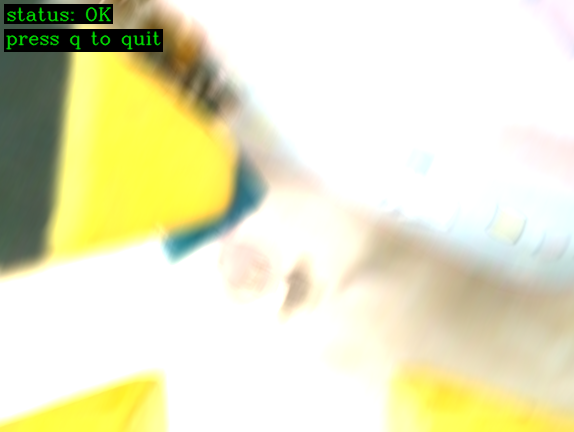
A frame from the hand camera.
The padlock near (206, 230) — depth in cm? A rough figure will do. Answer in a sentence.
Seen from the camera, the padlock near (206, 230) lies at a depth of 10 centimeters.
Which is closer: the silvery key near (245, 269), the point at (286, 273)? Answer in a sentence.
Depth-wise, of the silvery key near (245, 269) and the point at (286, 273), the nearer is the silvery key near (245, 269).
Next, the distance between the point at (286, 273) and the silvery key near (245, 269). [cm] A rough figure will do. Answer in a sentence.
As the crow flies, the point at (286, 273) to the silvery key near (245, 269) is 5 centimeters.
